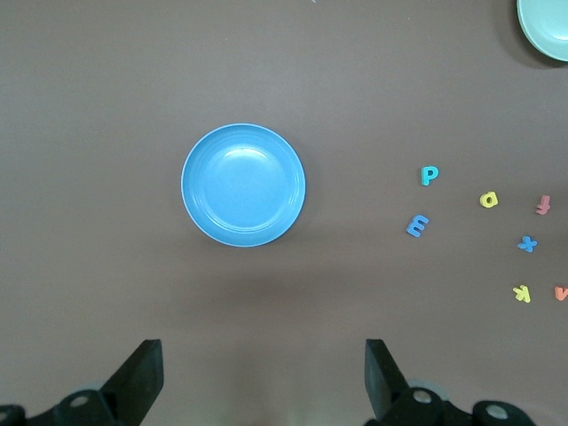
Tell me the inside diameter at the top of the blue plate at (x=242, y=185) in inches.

7.3

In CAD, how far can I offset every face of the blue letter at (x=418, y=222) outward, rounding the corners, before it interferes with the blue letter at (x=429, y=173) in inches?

2.0

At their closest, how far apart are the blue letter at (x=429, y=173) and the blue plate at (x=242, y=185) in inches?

7.8

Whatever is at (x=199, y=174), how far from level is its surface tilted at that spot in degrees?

25

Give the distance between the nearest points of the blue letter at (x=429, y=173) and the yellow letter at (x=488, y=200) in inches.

3.5

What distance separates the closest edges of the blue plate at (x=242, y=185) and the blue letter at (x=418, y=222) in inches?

7.4

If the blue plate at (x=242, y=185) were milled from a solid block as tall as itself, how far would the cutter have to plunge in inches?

0.7

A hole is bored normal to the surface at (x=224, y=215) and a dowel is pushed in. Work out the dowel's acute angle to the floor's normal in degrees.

4

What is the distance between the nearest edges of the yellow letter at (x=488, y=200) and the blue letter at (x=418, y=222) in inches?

3.7

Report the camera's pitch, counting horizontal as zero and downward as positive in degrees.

80

